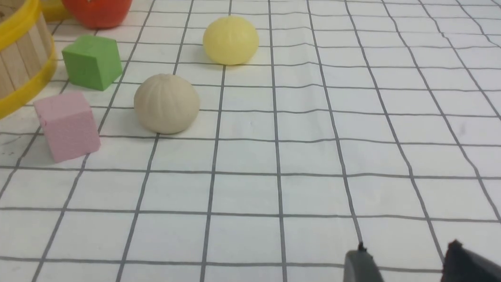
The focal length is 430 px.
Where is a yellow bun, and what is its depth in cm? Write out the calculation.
Pixel: (230, 35)
Edges: (203, 40), (258, 40)
Span in pixels = 258 - 203 = 55 px
True span ≈ 5.4 cm
Depth = focal length × true span / span in pixels = 430 × 5.4 / 55 = 42.2 cm
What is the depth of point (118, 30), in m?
0.484
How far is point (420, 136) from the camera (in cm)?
34.9
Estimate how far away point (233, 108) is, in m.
0.377
